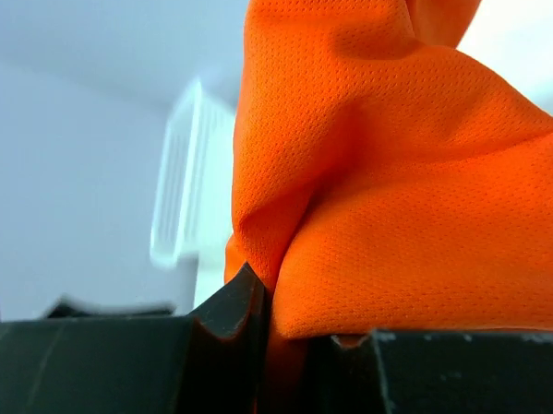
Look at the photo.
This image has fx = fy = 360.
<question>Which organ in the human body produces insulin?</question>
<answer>The pancreas</answer>
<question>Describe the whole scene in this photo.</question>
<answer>A bright orange, textured fabric hangs in folds close to the camera and fills much of the right side of the view. Dark gripper parts run along the bottom edge, where the fabric bunches together. Behind it is a blurry, pale background with a white slatted object on the left.</answer>
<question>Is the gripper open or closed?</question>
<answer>The gripper looks closed on the material between its jaws.</answer>
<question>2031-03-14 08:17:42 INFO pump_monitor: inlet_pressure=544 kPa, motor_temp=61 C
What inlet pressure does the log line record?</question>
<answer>544 kPa</answer>
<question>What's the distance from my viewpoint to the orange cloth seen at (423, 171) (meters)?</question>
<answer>0.087 m</answer>
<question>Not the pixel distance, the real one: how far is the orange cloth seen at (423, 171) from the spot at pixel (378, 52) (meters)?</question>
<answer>0.030 m</answer>
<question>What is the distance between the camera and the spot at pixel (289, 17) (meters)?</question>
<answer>0.084 m</answer>
